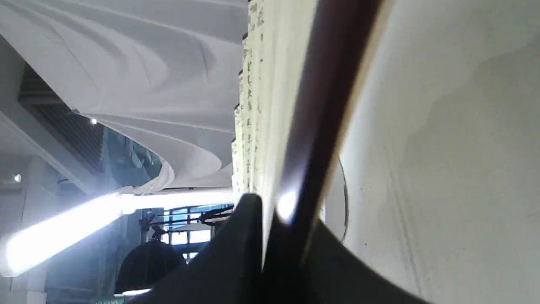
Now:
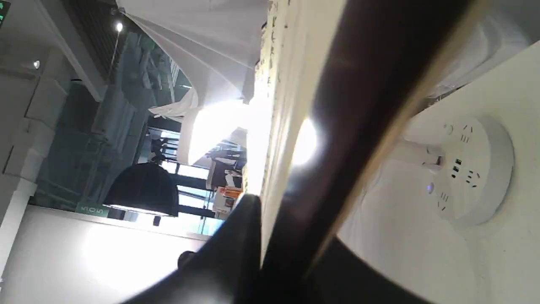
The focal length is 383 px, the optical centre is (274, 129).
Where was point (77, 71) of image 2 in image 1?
[61, 172]
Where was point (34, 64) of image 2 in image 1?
[16, 178]
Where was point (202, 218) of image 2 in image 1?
hidden
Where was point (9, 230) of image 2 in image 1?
out of view
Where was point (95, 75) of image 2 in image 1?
[80, 170]
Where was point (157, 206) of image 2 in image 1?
hidden
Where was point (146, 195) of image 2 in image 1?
[154, 273]
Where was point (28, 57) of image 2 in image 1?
[12, 172]
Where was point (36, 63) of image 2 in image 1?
[17, 177]
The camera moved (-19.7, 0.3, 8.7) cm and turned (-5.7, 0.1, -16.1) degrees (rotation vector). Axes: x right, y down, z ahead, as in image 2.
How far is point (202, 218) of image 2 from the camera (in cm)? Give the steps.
Same point in image 1: hidden, so can't triangulate
Depth ≈ 440.4 cm
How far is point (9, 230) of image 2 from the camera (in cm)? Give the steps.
Same point in image 1: out of view, so can't triangulate
Depth ≈ 346.1 cm
